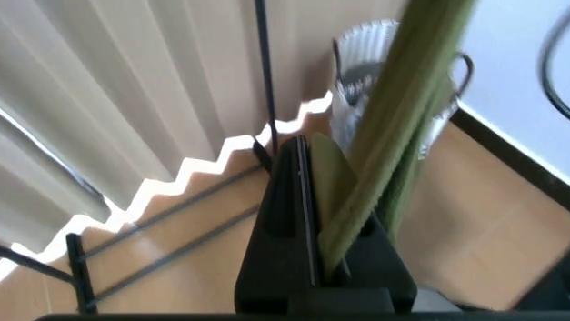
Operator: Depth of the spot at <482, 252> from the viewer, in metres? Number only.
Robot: 0.997
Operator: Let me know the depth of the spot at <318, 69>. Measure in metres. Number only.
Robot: 1.146
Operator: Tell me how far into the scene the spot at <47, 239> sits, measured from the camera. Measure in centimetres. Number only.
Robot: 97.5
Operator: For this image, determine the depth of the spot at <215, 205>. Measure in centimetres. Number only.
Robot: 108.9
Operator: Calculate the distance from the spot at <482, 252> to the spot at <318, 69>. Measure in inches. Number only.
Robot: 34.0
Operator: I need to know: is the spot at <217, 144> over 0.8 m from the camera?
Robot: yes
